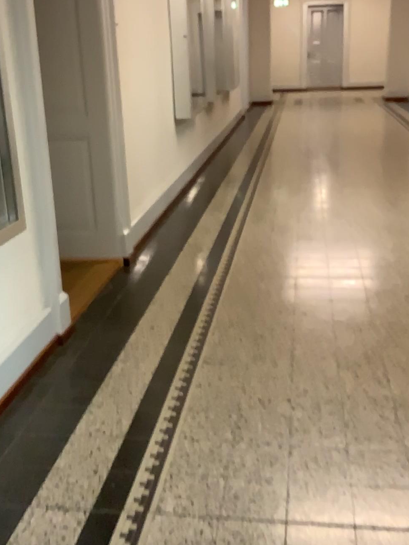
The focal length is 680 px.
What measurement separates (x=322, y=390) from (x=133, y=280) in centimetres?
176

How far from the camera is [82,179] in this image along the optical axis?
433 centimetres

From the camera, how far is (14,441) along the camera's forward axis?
2.52 m

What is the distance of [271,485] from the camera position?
2.23m

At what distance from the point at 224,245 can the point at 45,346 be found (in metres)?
1.95

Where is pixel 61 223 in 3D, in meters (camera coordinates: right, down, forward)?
(-0.94, -0.32, 4.42)

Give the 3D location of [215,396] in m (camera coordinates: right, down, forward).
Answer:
(0.04, 0.51, 2.80)

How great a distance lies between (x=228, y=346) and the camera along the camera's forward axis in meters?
3.26

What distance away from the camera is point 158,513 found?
83.6 inches

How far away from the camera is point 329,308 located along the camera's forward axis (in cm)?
366

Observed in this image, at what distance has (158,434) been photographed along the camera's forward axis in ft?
8.37

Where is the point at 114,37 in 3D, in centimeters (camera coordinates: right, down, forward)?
(-57, -148, 421)

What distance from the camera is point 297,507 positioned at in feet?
6.98

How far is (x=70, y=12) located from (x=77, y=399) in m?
2.43

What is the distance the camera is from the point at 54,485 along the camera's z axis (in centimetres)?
228
